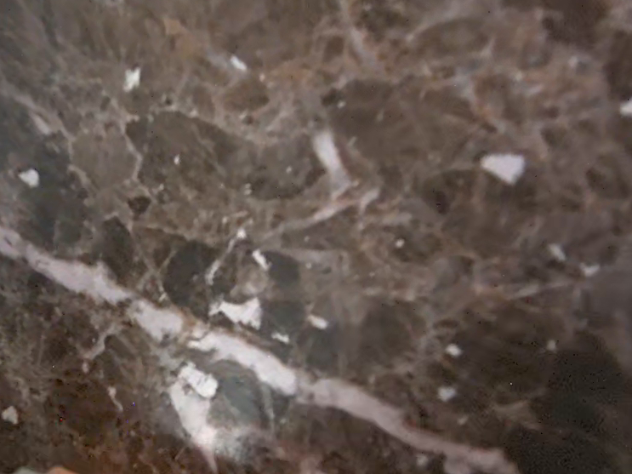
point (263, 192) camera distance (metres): 0.116
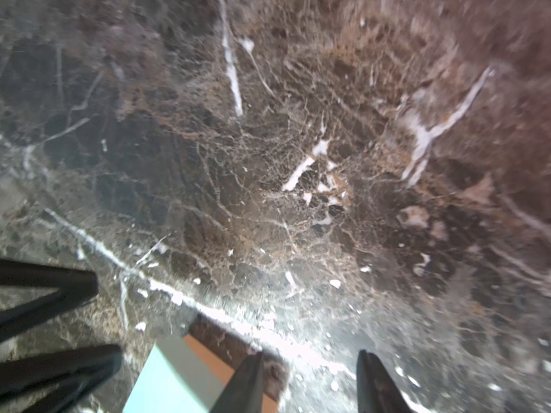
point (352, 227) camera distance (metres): 0.158
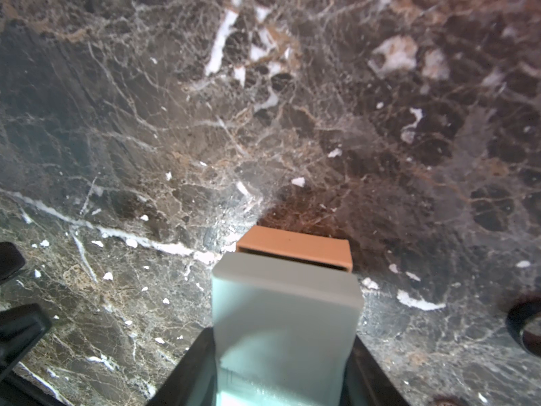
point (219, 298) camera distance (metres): 0.078
